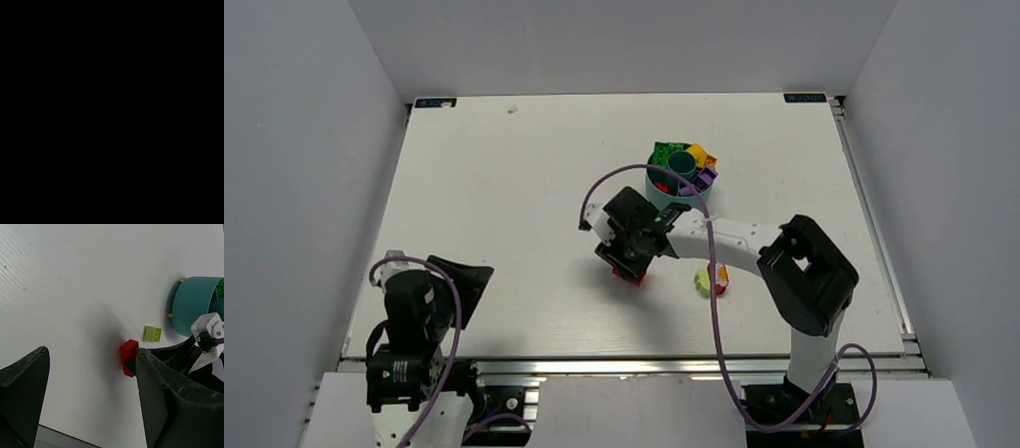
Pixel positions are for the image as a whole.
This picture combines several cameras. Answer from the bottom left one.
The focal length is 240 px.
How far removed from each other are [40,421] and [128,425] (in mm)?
250

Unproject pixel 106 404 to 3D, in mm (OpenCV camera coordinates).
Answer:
(-11, 130, 453)

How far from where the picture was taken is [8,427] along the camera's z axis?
85 mm

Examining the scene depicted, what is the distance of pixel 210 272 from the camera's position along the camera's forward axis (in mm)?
709

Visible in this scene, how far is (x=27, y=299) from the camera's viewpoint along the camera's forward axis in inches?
11.03

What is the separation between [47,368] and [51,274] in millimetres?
189

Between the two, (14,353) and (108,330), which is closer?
(14,353)

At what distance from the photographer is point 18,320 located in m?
0.277

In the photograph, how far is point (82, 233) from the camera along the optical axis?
0.320 metres

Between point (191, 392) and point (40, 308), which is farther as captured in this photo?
point (40, 308)

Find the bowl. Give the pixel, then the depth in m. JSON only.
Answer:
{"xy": [198, 299], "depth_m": 0.496}

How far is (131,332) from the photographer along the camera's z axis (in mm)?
463

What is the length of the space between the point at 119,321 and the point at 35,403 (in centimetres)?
31.9

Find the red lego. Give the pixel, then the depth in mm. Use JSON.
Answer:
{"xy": [128, 356], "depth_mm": 435}

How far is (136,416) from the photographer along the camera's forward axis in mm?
553

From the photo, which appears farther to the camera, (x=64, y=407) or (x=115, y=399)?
(x=115, y=399)

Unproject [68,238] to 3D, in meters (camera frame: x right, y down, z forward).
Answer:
(-0.058, -0.129, 0.305)

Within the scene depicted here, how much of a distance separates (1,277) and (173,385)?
233 millimetres

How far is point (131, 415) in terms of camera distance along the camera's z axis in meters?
0.537
